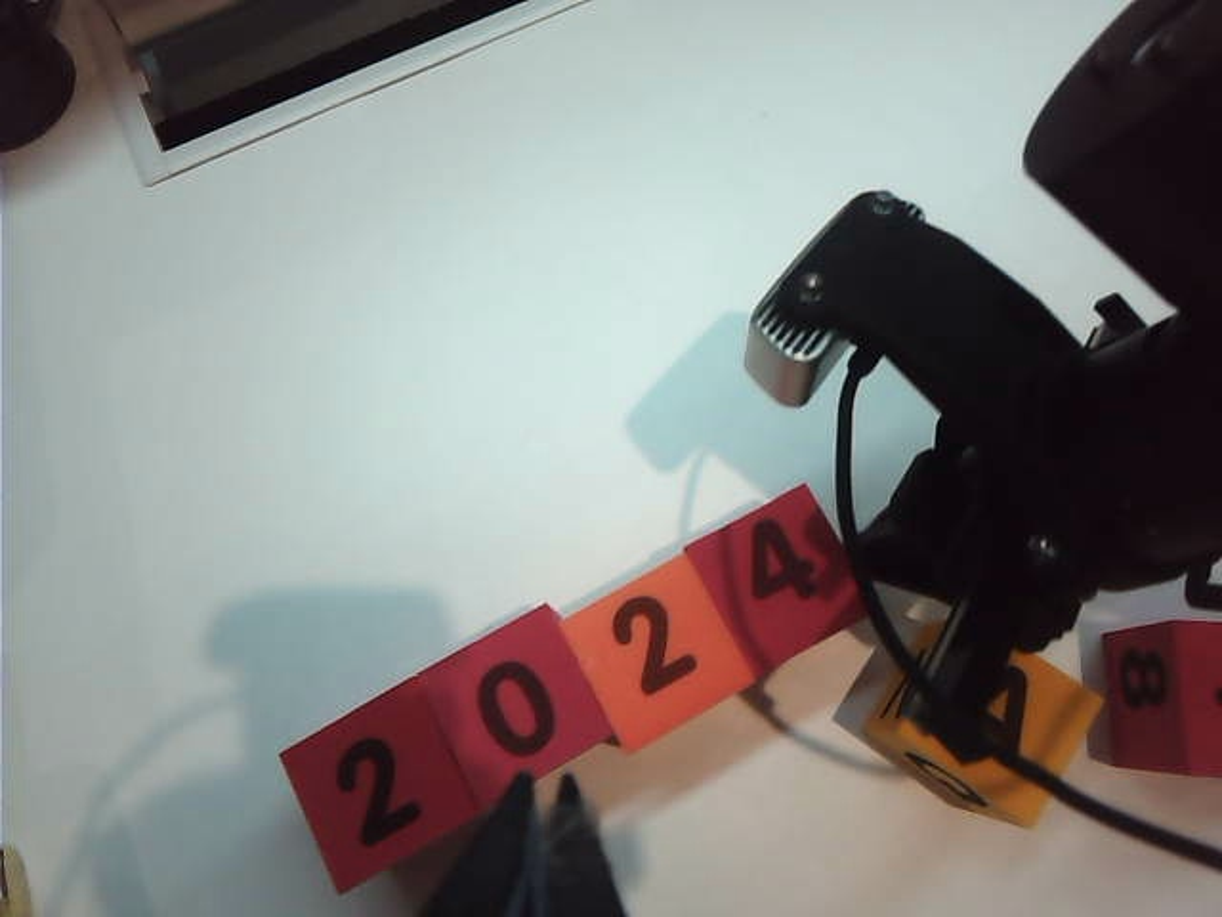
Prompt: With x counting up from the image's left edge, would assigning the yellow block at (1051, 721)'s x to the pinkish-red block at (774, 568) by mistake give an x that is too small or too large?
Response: Too large.

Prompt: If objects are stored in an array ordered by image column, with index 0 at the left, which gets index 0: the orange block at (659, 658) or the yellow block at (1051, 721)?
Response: The orange block.

